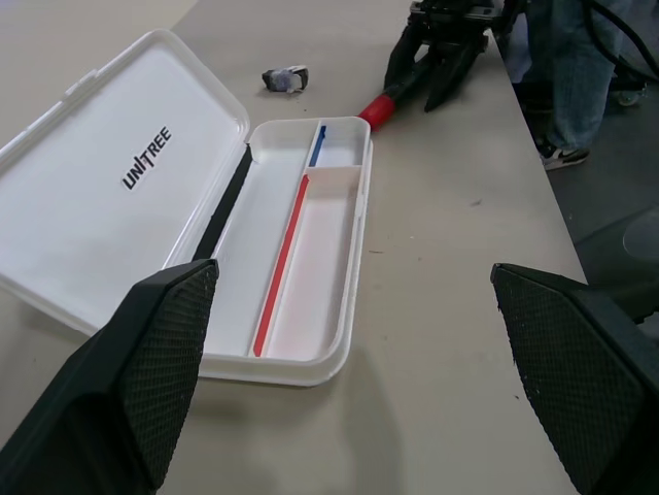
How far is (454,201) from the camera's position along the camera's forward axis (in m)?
0.263

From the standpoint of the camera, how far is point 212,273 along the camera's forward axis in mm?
103

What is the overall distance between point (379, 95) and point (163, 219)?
20.3cm

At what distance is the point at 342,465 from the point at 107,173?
0.174 metres

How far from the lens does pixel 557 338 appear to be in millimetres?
75

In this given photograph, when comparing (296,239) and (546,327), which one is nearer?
(546,327)

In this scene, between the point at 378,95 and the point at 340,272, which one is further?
the point at 378,95

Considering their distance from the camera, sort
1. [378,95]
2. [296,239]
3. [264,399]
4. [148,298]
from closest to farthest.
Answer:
[148,298], [264,399], [296,239], [378,95]

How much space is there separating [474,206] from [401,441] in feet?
0.501

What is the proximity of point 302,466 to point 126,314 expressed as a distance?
0.131 meters

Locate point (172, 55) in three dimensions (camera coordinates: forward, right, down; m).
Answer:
(0.251, -0.097, -0.121)

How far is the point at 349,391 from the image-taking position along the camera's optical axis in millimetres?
189

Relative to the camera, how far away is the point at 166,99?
24.0cm

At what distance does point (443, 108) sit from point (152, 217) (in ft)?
0.803

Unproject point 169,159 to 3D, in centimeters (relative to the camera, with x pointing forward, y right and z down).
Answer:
(23.5, -9.2, -5.2)

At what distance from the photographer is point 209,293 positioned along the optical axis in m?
0.099

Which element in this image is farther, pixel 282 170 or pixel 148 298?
pixel 282 170

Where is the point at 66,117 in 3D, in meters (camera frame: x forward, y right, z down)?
(0.182, -0.119, -0.060)

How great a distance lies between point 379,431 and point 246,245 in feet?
0.445

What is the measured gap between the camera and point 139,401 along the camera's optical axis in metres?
0.062

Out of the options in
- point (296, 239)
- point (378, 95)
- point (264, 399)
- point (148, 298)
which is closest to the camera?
point (148, 298)

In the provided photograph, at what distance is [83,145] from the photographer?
190mm

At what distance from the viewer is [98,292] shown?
18.8 cm
